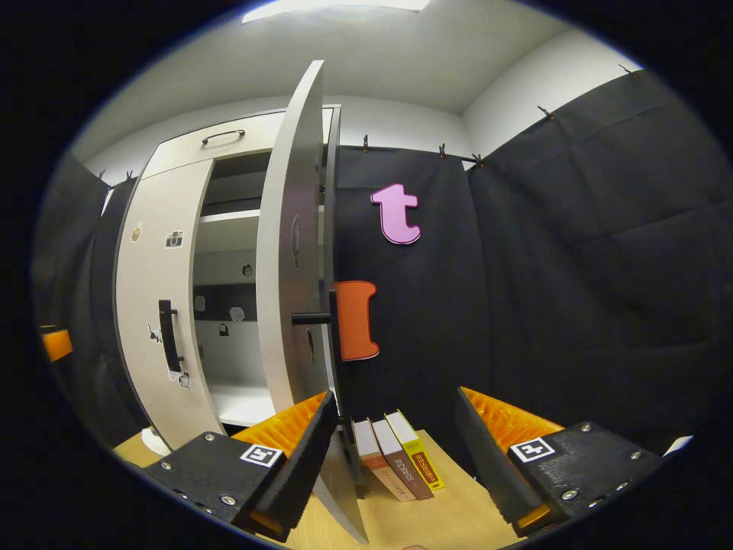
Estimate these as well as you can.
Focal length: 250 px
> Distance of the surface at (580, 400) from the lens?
about 16.0 in
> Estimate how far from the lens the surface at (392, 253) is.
about 33.8 in
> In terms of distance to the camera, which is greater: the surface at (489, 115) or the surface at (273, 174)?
the surface at (489, 115)
